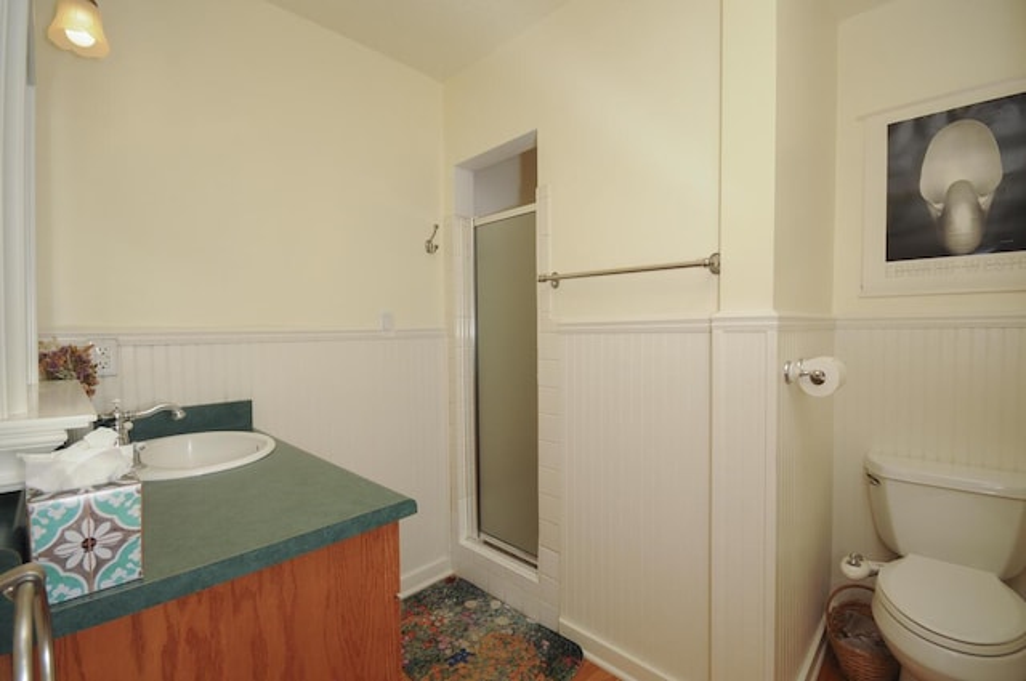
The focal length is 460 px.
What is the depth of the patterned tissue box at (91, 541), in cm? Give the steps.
Edge pixels: (140, 482), (50, 604)
Actual size: about 21.6 cm
Size in pixels = sqrt((140 - 50)^2 + (604 - 482)^2) = 152 px
Distance from the camera = focal length * actual size / size in pixels = 460 * 21.6 / 152 = 65.4 cm
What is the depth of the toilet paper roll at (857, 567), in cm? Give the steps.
Edge pixels: (839, 568), (877, 568)
Actual size: about 13.1 cm
Size in pixels = 877 - 839 = 38 px
Distance from the camera = focal length * actual size / size in pixels = 460 * 13.1 / 38 = 158.6 cm
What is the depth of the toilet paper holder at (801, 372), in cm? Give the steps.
Edge pixels: (783, 370), (826, 373)
Actual size: about 12.8 cm
Size in pixels = sqrt((826 - 783)^2 + (373 - 370)^2) = 43 px
Distance from the camera = focal length * actual size / size in pixels = 460 * 12.8 / 43 = 136.9 cm
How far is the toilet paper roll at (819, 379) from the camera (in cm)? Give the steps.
Edge pixels: (798, 377), (844, 377)
Actual size: about 13.5 cm
Size in pixels = 844 - 798 = 46 px
Distance from the camera = focal length * actual size / size in pixels = 460 * 13.5 / 46 = 135.0 cm
